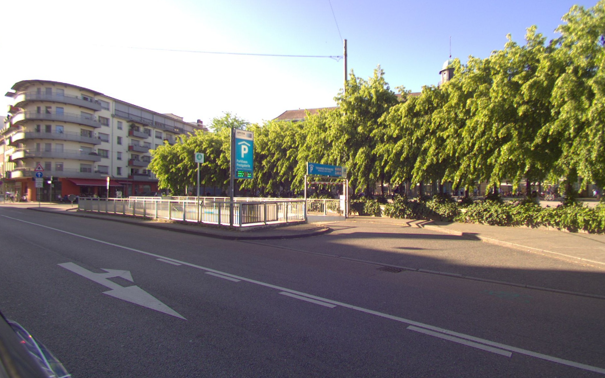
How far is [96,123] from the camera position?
184ft

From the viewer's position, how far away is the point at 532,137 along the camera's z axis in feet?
40.0

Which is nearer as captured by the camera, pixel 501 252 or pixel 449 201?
pixel 501 252

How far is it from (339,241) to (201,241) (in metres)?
4.55

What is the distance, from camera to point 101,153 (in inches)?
2282

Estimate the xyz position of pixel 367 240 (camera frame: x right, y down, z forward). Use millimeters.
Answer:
(2135, 1638, 10776)

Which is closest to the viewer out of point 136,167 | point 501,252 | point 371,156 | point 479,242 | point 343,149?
point 501,252

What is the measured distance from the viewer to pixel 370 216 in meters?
19.6

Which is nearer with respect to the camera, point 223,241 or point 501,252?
point 501,252

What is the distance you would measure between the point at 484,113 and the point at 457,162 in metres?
3.08

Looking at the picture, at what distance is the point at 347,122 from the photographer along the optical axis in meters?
19.6

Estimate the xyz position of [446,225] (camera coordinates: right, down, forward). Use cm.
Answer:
(607, 150, 1392)

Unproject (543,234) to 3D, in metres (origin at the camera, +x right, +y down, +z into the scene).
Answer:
(7.92, 1.46, 10.94)

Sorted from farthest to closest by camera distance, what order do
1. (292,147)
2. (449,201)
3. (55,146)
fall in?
(55,146)
(292,147)
(449,201)

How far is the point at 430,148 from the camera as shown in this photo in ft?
48.2

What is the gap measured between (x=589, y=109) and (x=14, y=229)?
2140 centimetres

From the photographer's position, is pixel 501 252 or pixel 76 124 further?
pixel 76 124

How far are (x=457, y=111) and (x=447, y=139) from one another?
1277mm

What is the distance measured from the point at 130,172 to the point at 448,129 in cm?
6299

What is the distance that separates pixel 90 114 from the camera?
180 ft

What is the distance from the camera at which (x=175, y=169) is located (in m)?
33.3

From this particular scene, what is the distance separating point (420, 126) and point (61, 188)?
56112mm

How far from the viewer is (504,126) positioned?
13.3m
